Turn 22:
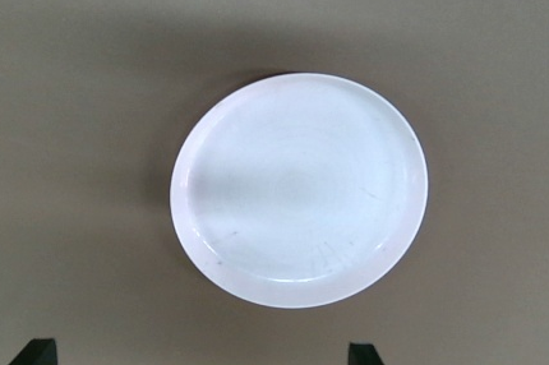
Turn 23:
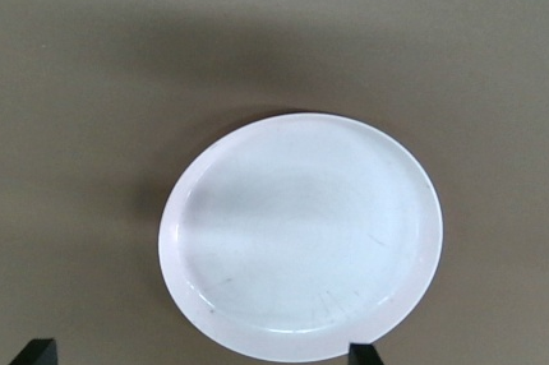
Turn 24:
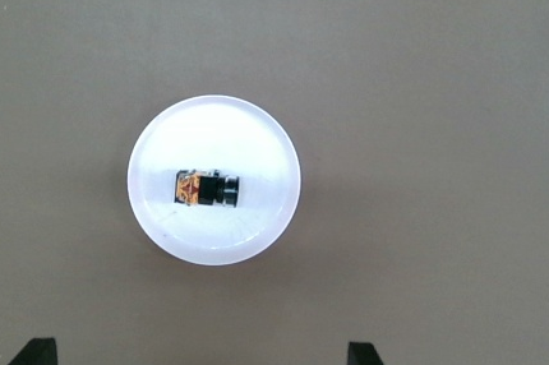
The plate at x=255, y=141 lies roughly 38.7 cm from the fingertips.
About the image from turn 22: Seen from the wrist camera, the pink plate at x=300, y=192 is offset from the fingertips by 5.8 cm to the right.
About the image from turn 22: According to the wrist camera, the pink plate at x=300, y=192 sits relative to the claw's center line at 2.2 cm up.
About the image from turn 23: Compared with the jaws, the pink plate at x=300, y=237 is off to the right.
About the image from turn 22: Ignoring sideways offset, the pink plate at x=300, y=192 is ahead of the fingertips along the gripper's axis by 20.9 cm.
